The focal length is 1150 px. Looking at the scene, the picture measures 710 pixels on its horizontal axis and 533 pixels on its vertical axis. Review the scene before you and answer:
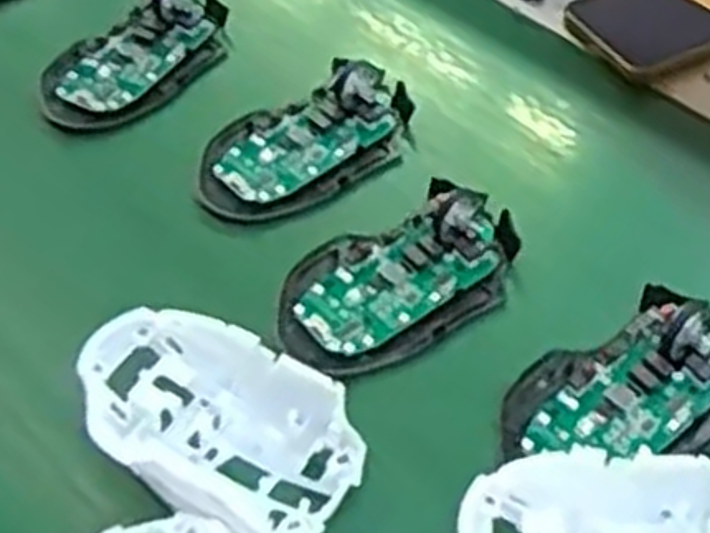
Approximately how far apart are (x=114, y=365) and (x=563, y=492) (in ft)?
0.593

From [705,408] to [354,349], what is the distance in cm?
14.9

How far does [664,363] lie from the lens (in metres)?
0.473

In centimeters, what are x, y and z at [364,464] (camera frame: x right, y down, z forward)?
(0.5, 7.5, 45.8)

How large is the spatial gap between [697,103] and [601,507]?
0.839 ft

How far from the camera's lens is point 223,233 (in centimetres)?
56.9

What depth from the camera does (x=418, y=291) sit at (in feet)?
1.696

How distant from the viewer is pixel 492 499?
41.9 cm

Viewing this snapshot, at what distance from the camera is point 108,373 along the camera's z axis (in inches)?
18.63

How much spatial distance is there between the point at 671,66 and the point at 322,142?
194mm

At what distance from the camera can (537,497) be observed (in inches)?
16.83

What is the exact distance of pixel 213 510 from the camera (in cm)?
44.9

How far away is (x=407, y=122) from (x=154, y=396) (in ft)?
0.649

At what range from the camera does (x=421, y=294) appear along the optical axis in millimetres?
516

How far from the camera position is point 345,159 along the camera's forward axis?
580mm

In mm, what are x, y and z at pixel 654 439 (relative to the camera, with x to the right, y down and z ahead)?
(119, 69, 458)

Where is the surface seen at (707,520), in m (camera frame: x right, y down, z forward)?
(0.130, 0.094, 0.428)
